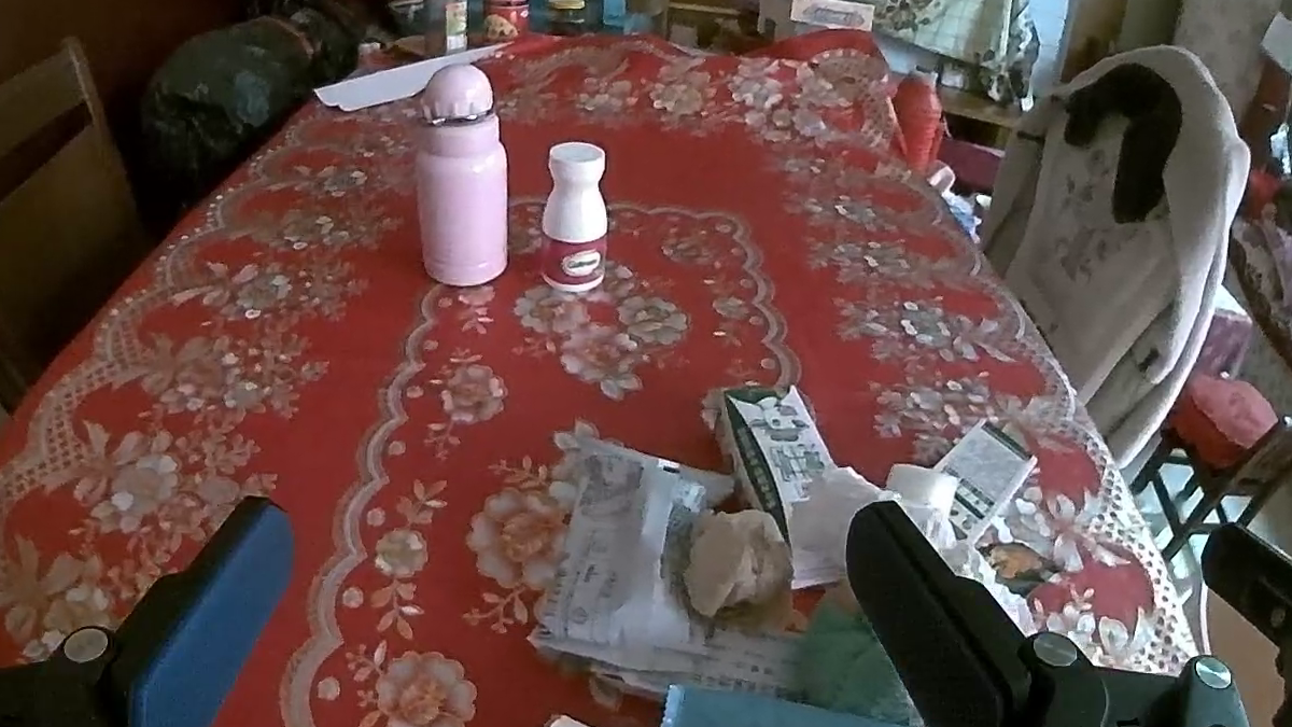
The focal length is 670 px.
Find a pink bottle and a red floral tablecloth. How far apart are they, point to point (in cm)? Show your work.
Pink bottle: at (462, 184), depth ≈ 46.2 cm
Red floral tablecloth: at (322, 313), depth ≈ 48.1 cm
Difference in the image plane ≈ 14.4 cm
Depth difference = 48.1 - 46.2 = 1.9 cm
Distance = √(difference in the image plane² + depth difference²) = √(14.4² + 1.9²) = 14.5 cm
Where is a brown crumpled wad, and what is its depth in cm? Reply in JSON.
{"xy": [731, 556], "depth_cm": 26.9}
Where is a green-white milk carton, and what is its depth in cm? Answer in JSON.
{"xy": [774, 443], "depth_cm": 34.1}
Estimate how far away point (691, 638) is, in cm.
26.0
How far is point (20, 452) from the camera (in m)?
0.341
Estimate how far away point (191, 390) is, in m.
0.407
